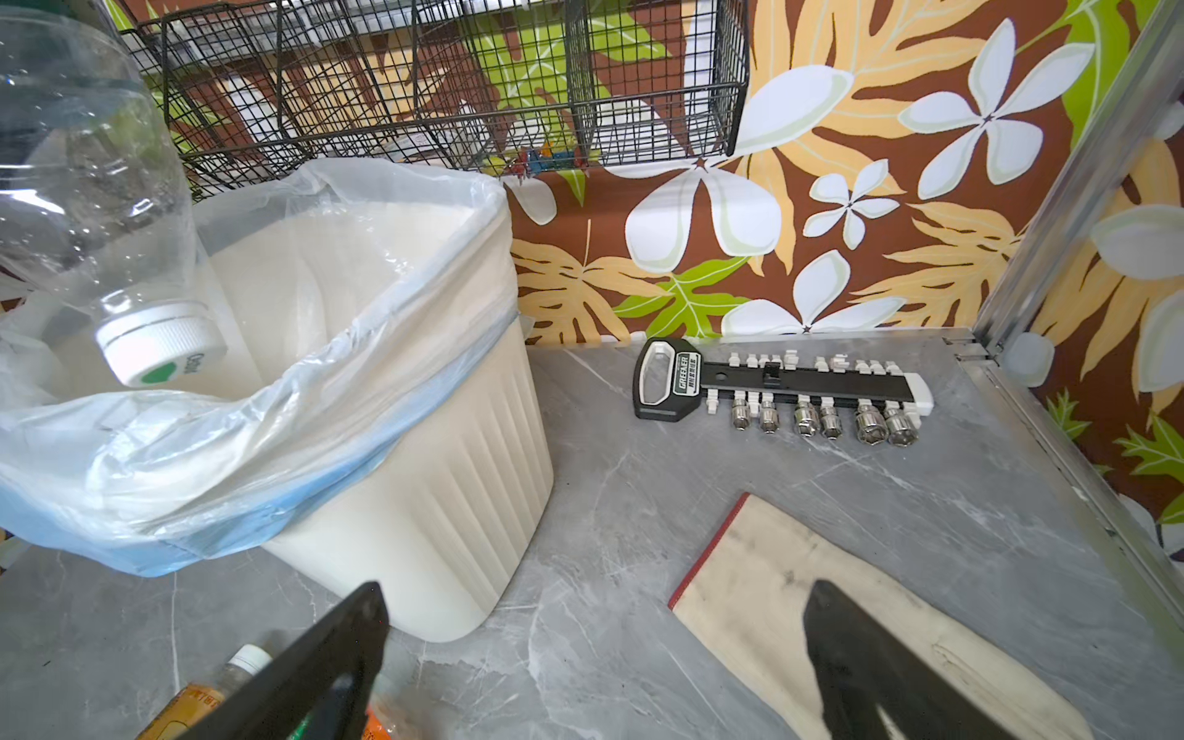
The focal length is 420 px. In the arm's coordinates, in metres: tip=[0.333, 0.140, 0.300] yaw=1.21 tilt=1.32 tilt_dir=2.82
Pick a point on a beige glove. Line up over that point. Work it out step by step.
Beige glove: pixel (768, 576)
Spot straight below the gripper: below the picture
Error right in the picture ~ 0.110 m
Error up in the picture ~ 0.116 m
Picture right, in the arm's axes = (cos(yaw), sin(yaw)) = (cos(1.21), sin(1.21)) = (0.353, 0.936)
Picture up, in the arm's axes = (-sin(yaw), cos(yaw)) = (-0.936, 0.353)
Move = error right * picture right + error up * picture up = 0.110 * (0.353, 0.936) + 0.116 * (-0.936, 0.353) = (-0.070, 0.144) m
Target = tip + move = (0.333, 0.140) + (-0.070, 0.144) = (0.263, 0.284) m
Distance to move = sqrt((-0.070)**2 + 0.144**2) = 0.160 m
Lined up already (within 0.02 m)? 0.160 >= 0.02, so no
